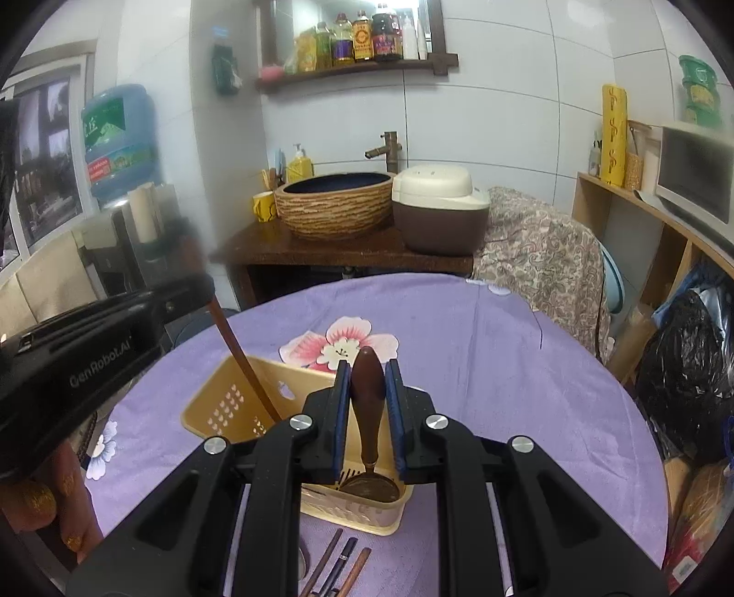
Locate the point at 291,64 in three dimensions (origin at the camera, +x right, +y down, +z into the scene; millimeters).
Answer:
(-278, -845, 741)

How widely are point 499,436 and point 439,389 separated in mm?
97

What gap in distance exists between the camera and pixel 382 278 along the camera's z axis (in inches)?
19.90

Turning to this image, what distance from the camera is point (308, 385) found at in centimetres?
17.9

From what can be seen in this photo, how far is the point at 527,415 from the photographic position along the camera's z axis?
0.893 ft

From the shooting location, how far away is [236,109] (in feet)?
2.615

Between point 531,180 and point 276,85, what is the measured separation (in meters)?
1.062

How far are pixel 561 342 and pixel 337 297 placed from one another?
15.02 inches

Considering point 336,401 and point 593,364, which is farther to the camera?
point 593,364

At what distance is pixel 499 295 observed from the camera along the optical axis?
0.456 m

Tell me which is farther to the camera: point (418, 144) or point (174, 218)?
point (418, 144)

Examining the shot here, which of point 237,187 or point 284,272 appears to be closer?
point 237,187

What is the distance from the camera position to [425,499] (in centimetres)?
21.4

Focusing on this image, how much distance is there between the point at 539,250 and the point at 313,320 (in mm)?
520

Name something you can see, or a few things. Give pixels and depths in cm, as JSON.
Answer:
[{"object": "brown wooden spoon", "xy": [368, 404], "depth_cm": 11.2}, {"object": "purple flowered cloth", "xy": [482, 349], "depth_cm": 36.7}]

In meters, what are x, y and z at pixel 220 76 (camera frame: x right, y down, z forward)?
(-0.488, -0.729, 0.623)

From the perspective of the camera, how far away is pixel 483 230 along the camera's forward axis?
0.607m

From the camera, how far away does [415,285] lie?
0.497 meters
